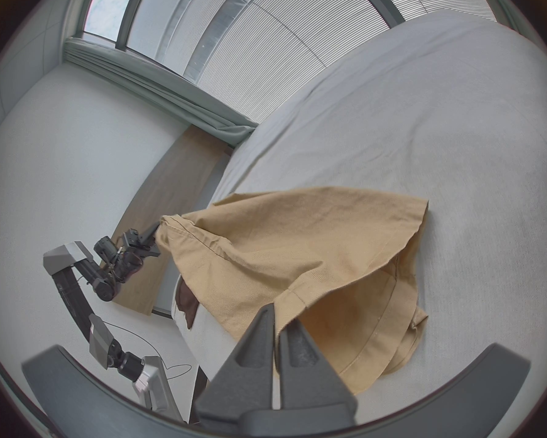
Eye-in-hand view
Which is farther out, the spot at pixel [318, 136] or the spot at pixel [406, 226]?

spot at pixel [318, 136]

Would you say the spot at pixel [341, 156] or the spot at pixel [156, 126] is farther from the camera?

spot at pixel [156, 126]

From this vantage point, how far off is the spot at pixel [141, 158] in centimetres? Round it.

92

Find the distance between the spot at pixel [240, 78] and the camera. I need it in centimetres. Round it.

93

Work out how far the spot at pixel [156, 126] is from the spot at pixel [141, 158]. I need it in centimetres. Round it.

35

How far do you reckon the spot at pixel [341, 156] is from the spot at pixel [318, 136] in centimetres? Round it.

14

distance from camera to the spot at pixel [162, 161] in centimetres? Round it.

100

